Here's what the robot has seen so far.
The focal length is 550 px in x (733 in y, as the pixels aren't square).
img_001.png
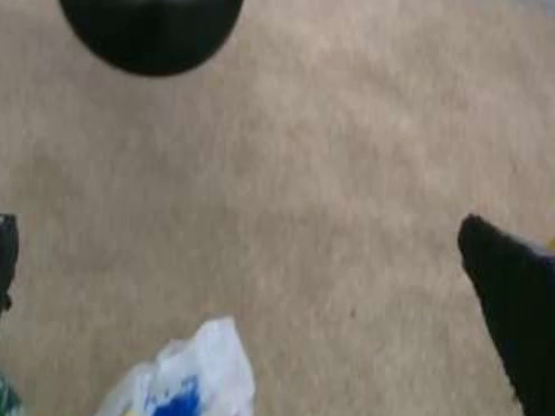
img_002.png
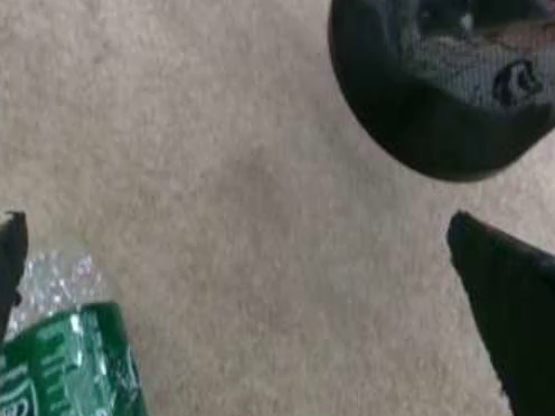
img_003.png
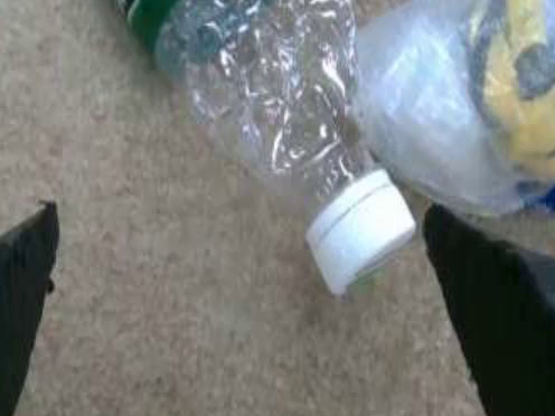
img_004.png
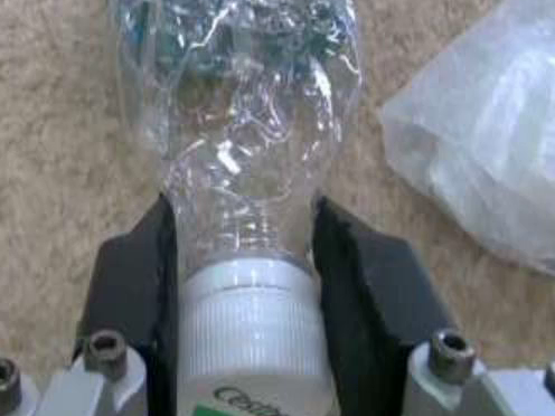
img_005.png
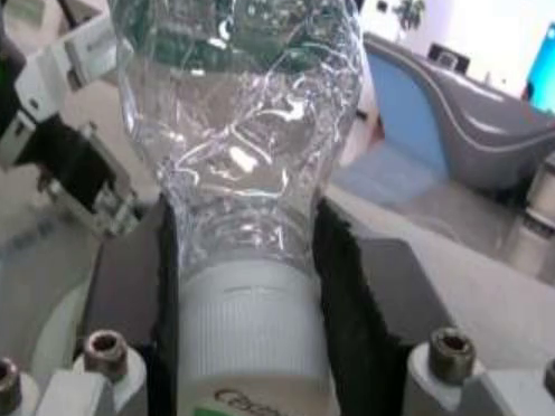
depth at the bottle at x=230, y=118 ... 12.5cm
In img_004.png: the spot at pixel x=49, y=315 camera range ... 13.3cm
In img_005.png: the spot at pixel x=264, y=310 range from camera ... 11.1cm
